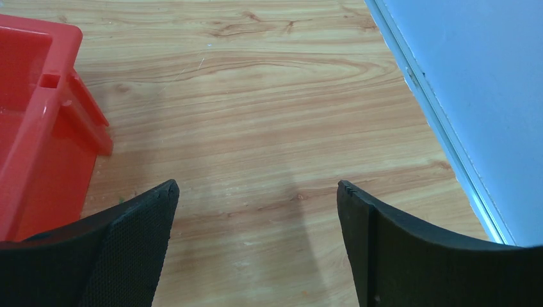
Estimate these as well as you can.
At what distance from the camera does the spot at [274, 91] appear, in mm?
239
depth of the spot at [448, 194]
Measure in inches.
9
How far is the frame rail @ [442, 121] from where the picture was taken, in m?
0.32
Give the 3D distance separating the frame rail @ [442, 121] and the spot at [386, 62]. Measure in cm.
11
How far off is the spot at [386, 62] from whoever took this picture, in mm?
282
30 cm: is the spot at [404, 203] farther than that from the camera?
no
